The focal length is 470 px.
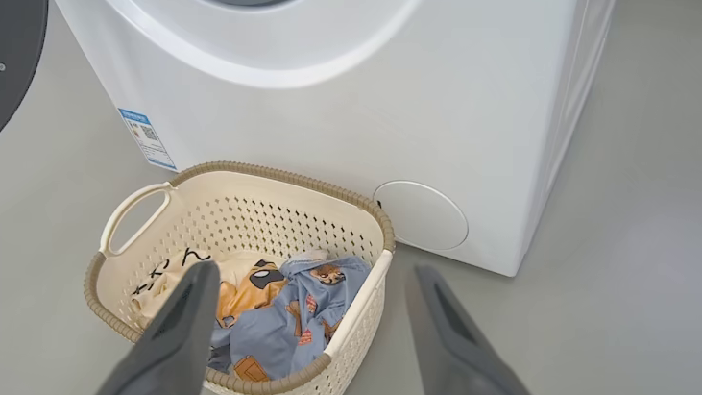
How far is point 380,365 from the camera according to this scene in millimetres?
479

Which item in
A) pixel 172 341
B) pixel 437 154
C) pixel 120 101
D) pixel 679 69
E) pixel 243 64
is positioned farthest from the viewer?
pixel 679 69

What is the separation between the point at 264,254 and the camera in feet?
1.877

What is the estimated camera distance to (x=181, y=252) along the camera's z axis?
21.17 inches

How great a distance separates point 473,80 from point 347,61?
0.360 feet

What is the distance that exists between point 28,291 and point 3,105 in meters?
0.281

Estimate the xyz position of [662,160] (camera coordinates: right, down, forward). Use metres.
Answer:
(0.375, -0.046, 0.623)

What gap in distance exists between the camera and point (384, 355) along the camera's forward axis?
1.595ft

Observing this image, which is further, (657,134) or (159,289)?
(657,134)

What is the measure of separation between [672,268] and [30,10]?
701 mm

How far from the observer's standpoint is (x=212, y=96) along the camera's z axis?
20.56 inches

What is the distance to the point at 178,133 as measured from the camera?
2.015 ft

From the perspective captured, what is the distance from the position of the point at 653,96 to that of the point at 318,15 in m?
0.538

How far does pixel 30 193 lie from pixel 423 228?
66.1 centimetres

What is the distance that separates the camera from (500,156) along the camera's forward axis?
0.400m

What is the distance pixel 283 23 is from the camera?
428 millimetres

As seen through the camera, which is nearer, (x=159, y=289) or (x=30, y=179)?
(x=159, y=289)

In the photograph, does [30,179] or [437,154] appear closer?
[437,154]

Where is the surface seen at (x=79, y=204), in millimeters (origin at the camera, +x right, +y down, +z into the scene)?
(-433, 11, 715)

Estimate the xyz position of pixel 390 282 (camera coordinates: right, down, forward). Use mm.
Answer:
(41, 94, 538)

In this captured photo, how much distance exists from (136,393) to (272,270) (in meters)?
0.463

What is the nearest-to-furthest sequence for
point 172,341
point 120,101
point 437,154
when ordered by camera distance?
point 172,341, point 437,154, point 120,101

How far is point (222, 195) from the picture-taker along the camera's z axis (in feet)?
1.809
